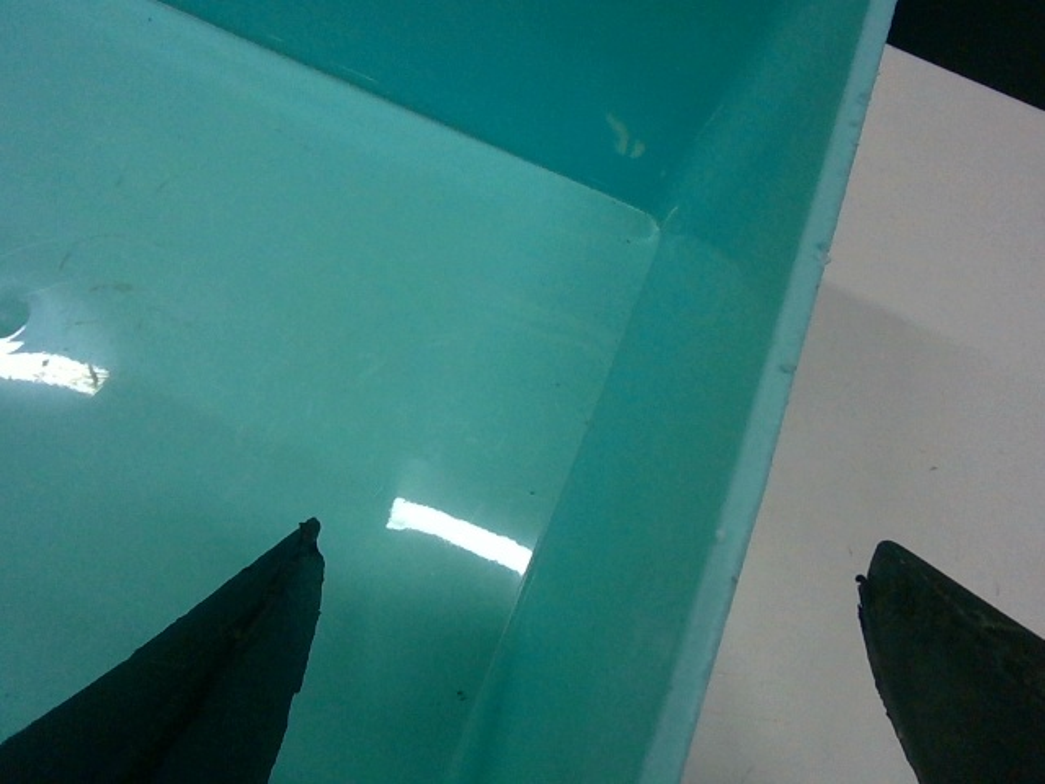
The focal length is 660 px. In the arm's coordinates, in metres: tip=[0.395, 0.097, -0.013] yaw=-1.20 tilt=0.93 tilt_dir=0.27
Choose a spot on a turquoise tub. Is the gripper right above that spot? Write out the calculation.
Turquoise tub: pixel (448, 281)
Going straight down, the gripper lands at: (535, 597)
Offset right in the image ≈ -0.028 m
Offset up in the image ≈ 0.089 m
Image right, in the arm's axes = (cos(yaw), sin(yaw)) = (cos(-1.20), sin(-1.20)) = (0.362, -0.932)
Image up, in the arm's axes = (-sin(yaw), cos(yaw)) = (0.932, 0.362)
Move = offset right × image right + offset up × image up = -0.028 × (0.362, -0.932) + 0.089 × (0.932, 0.362) = (0.073, 0.058) m
Goal = tip + move = (0.395, 0.097) + (0.073, 0.058) = (0.468, 0.155) m
Length of the move = √(0.073² + 0.058²) = 0.093 m
Lined up (within 0.02 m)? 0.093 ≥ 0.02, so no
